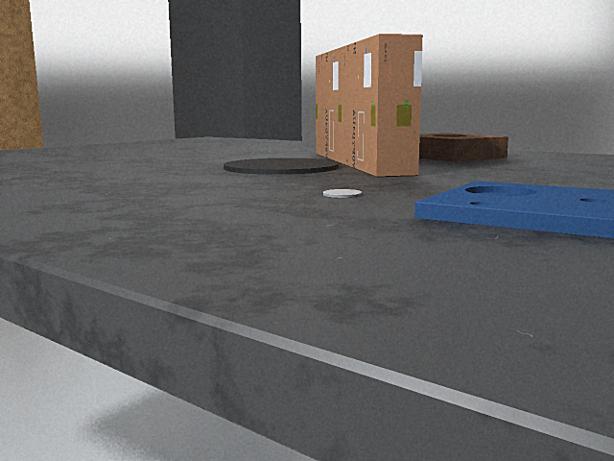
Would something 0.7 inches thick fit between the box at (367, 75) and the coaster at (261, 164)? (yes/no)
no
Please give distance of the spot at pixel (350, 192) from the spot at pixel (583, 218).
~5.8 inches
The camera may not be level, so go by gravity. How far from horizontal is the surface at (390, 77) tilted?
~90°
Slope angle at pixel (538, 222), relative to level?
~90°
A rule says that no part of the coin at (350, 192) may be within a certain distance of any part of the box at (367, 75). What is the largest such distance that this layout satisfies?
~3.2 inches
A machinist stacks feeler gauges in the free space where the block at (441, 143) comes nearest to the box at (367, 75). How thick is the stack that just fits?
~1.8 inches
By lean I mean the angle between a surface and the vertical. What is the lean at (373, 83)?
~0°
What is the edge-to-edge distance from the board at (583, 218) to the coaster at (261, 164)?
~6.1 inches
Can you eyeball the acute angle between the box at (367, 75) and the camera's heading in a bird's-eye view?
~11°
